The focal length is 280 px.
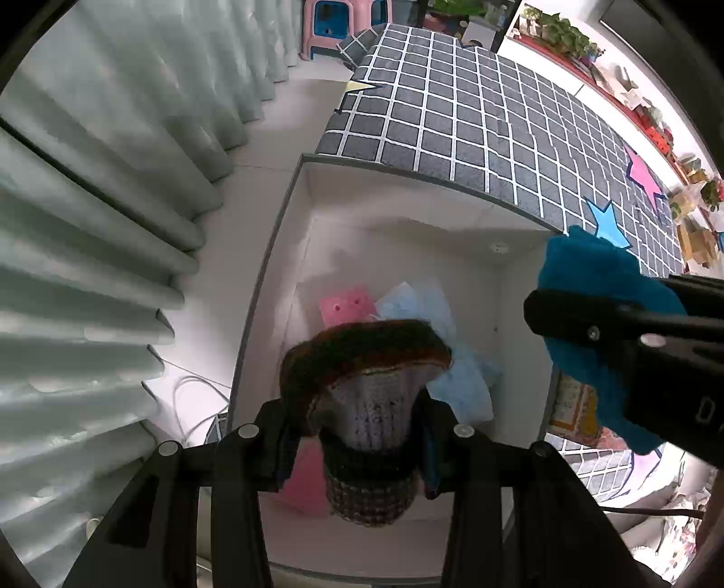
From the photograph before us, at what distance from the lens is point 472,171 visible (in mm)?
274

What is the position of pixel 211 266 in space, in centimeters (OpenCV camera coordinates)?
(-45.6, -13.4, 79.4)

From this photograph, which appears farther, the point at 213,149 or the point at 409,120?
the point at 213,149

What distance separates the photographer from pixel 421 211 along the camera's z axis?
206 mm

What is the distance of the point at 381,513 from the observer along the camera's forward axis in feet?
0.244

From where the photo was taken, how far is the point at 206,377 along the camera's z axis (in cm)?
75.2

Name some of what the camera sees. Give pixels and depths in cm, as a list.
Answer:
- blue scarf (593, 290): 7.1 cm
- open white box (290, 217): 17.2 cm
- pink cloth (344, 308): 21.7 cm
- light blue cloth (426, 308): 21.3 cm

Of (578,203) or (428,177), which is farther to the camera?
(578,203)

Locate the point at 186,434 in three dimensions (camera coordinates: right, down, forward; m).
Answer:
(-0.556, 0.415, 0.722)

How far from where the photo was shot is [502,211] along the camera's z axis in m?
0.173

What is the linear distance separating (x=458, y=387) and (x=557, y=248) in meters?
0.147

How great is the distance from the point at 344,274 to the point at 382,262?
36mm

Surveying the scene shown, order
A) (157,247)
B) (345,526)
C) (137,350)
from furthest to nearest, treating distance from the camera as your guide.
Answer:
(137,350) > (157,247) > (345,526)

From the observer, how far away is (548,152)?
285 mm

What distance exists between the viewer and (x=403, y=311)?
0.210m

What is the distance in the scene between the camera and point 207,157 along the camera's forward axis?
688mm

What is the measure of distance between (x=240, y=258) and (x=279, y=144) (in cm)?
45.7
